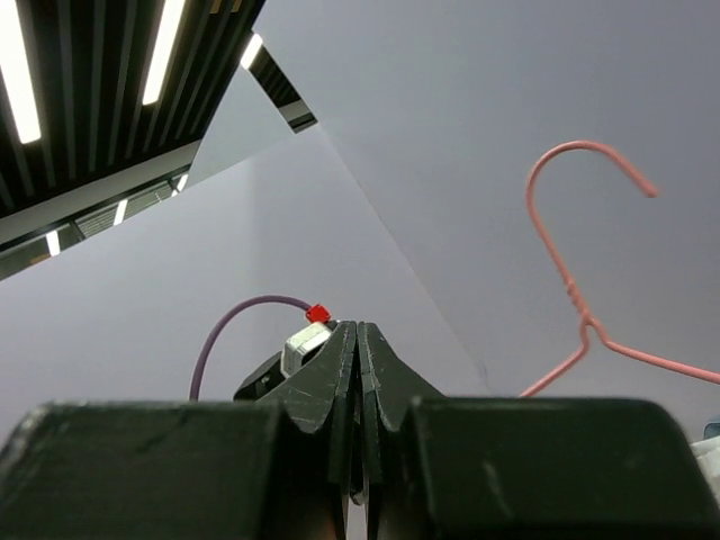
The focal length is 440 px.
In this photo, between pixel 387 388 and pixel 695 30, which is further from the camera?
pixel 695 30

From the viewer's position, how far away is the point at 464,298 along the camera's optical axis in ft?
3.550

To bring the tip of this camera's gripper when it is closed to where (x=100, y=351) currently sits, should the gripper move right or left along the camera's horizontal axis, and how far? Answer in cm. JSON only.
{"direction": "left", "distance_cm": 44.5}

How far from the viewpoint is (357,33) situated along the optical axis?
880 millimetres

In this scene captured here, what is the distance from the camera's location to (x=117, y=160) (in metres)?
3.611

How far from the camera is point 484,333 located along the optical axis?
110.1 centimetres

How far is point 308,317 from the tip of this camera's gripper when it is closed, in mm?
260

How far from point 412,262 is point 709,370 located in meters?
0.636

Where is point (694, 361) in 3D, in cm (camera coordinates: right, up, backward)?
(58.5, -16.2, -76.0)

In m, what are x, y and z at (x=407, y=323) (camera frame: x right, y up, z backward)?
(0.126, -0.138, -1.118)

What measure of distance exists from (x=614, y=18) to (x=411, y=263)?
68.6 centimetres

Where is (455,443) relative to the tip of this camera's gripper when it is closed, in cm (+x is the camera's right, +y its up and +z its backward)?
(1.0, 0.5, 11.5)

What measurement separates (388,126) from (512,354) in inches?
24.15

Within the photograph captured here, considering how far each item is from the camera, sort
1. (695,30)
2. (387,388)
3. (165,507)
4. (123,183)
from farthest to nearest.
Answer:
1. (123,183)
2. (695,30)
3. (387,388)
4. (165,507)

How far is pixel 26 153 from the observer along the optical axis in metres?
2.870

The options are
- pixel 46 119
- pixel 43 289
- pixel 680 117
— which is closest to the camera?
pixel 680 117

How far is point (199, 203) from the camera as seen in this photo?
35.53 inches

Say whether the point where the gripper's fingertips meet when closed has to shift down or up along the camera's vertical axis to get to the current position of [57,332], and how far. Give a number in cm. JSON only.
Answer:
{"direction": "down", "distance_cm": 8.9}

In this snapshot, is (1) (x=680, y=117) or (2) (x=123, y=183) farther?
(2) (x=123, y=183)

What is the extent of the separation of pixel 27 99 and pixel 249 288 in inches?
92.37

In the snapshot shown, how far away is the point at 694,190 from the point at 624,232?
0.120 meters

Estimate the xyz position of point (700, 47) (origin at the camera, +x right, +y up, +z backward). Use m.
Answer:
(0.417, 0.269, -0.534)

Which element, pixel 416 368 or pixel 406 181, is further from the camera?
pixel 416 368

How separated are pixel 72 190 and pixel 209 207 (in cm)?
332.9

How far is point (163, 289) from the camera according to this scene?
0.837 metres

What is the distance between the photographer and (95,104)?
9.177 ft

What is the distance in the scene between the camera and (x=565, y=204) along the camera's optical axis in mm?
770
